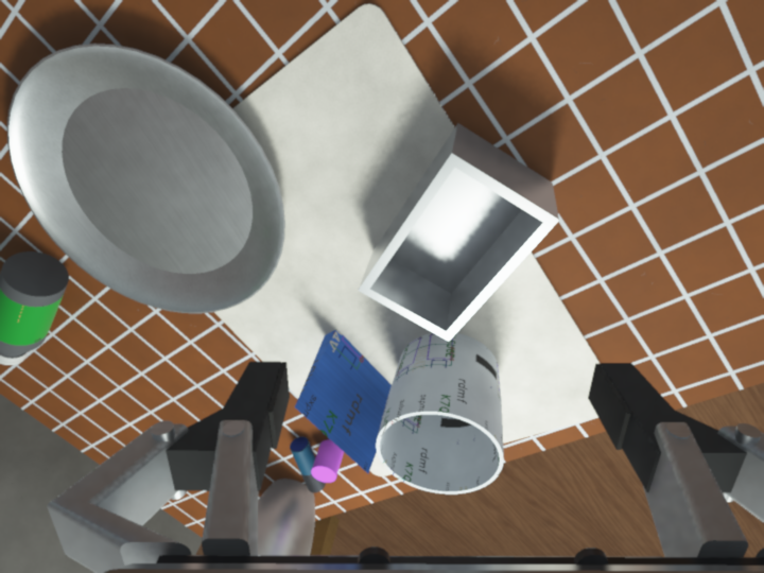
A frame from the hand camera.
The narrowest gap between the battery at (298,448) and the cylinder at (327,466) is 6 mm.
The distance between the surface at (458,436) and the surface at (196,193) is 297 mm.
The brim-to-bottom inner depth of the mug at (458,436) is 87 mm.
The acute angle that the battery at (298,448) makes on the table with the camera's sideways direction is 78 degrees.
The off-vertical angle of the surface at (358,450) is 11 degrees.
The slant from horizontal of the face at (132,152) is 0 degrees.
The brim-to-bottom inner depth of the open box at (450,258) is 47 mm.
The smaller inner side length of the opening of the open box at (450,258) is 63 mm.
